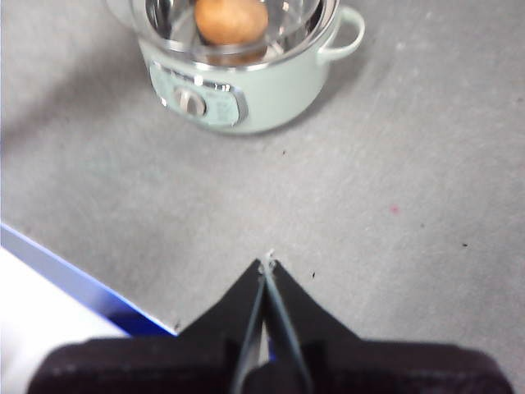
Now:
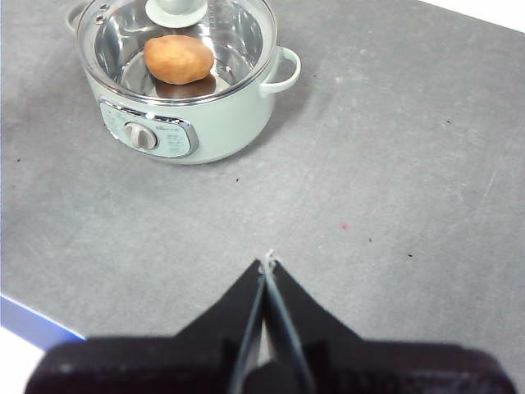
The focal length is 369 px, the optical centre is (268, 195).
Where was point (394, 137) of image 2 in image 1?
[458, 114]
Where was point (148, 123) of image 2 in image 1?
[197, 89]
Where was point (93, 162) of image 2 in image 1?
[139, 126]
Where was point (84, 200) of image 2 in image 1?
[131, 165]
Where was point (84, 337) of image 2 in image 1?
[129, 300]
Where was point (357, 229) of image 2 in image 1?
[408, 213]
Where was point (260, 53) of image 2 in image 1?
[320, 14]
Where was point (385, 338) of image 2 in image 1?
[431, 329]
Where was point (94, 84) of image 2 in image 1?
[144, 43]
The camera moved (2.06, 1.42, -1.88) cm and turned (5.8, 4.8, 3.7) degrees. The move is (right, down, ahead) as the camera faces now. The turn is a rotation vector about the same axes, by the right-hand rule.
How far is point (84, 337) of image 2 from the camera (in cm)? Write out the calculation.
Same point in image 1: (129, 300)
Lens distortion: small
Corrected for the turn = (129, 300) rotated by (-5.8, -4.8, -3.7) degrees = (95, 357)
Disparity in y = 357 - 337 = 20 px
Pixels from centre = 357 - 195 = 162 px
Depth = (focal length × move down - pixels from centre × move ahead) / disparity = (369 × 1.42 - 162 × (-1.88)) / 20 = (523.98 - (-304.56)) / 20 = 828.54 / 20 = 41.4 cm
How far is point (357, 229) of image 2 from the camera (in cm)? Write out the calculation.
Same point in image 1: (408, 213)
Lens distortion: small
Corrected for the turn = (408, 213) rotated by (-5.8, -4.8, -3.7) degrees = (377, 242)
Disparity in x = 377 - 357 = 20 px
Pixels from centre = 377 - 268 = 109 px
Depth = (focal length × move right - pixels from centre × move ahead) / disparity = (369 × 2.06 - 109 × (-1.88)) / 20 = (760.14 - (-204.92)) / 20 = 965.06 / 20 = 48.3 cm
